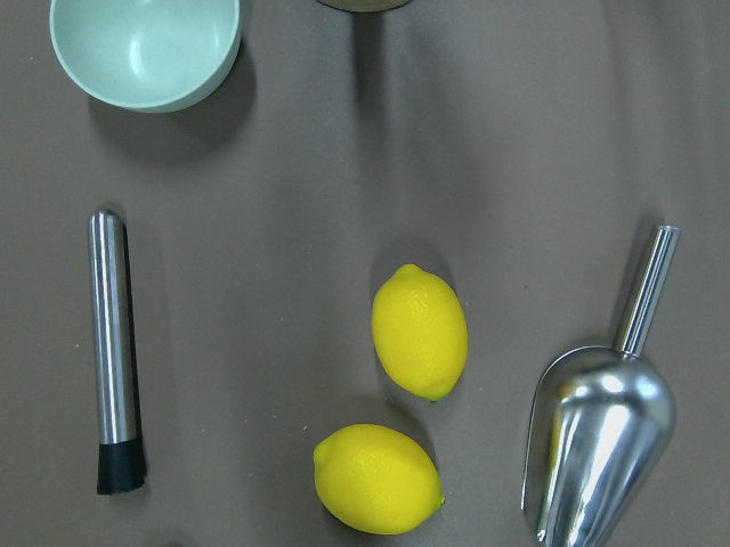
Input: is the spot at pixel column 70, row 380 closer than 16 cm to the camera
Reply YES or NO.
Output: NO
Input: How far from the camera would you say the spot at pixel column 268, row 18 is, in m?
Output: 0.418 m
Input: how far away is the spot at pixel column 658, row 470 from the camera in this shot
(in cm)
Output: 38.0 cm
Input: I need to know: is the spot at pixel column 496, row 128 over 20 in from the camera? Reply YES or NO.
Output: NO
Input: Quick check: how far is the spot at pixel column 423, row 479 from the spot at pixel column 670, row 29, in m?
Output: 0.380 m
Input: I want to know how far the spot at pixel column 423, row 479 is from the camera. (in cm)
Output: 34.2 cm
